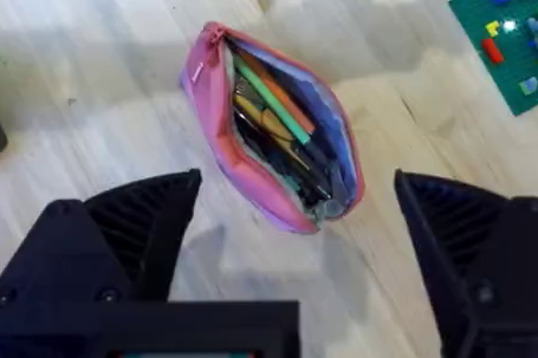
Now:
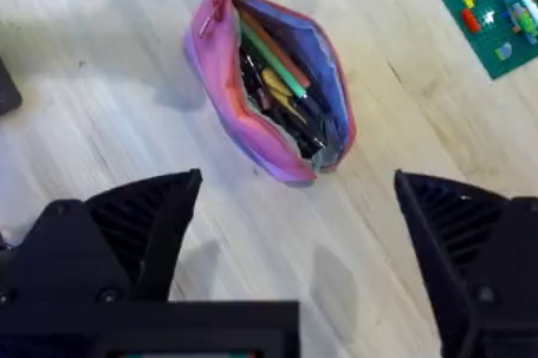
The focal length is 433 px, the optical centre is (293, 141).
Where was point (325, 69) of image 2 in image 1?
[330, 119]
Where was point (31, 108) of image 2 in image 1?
[16, 151]
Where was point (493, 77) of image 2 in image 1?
[516, 113]
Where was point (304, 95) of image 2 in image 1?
[307, 140]
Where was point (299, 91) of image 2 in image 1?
[302, 136]
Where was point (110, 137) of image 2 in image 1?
[100, 182]
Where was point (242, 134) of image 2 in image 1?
[240, 181]
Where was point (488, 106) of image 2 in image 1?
[510, 146]
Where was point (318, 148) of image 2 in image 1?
[322, 198]
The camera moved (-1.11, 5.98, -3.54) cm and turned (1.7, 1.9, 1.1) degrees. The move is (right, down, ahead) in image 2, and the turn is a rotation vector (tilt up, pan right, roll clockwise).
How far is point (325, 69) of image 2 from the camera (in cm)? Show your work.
In image 1: (330, 119)
Lens distortion: small
With the camera's turn undone = (330, 119) rotated by (-1.7, -1.9, -1.1) degrees = (315, 131)
Shift in y = 131 - 69 = 62 px
Pixels from centre = 131 - 141 = -10 px
Depth = (focal length · move down - pixels from centre · move ahead) / shift = (433 · 5.98 - (-10) · (-3.54)) / 62 = (2589.34 - 35.4) / 62 = 2553.94 / 62 = 41.2 cm
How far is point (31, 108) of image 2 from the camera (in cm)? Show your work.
In image 1: (16, 151)
Lens distortion: small
With the camera's turn undone = (16, 151) rotated by (-1.7, -1.9, -1.1) degrees = (-5, 170)
Shift in y = 170 - 108 = 62 px
Pixels from centre = 170 - 141 = 29 px
Depth = (focal length · move down - pixels from centre · move ahead) / shift = (433 · 5.98 - 29 · (-3.54)) / 62 = (2589.34 - (-102.66)) / 62 = 2692 / 62 = 43.4 cm
